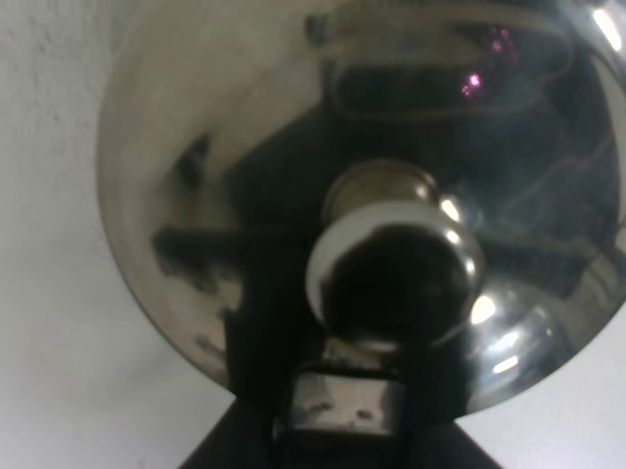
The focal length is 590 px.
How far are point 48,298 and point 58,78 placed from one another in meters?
0.068

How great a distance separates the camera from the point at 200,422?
20.4 cm

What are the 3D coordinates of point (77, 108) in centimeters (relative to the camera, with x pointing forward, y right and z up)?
(16.4, -6.4, 3.3)

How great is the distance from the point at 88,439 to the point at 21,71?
0.404ft

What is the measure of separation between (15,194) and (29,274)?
0.084 ft

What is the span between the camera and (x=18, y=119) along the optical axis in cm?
16.6

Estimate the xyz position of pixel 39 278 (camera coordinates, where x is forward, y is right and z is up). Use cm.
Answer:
(18.4, -8.3, -1.5)

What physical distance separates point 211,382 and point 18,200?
8.2cm

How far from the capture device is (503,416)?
0.659ft

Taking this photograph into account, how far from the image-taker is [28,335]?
0.192 metres

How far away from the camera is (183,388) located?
199 mm

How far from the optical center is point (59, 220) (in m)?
0.177

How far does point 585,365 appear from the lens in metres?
0.192

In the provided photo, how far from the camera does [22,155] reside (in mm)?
170
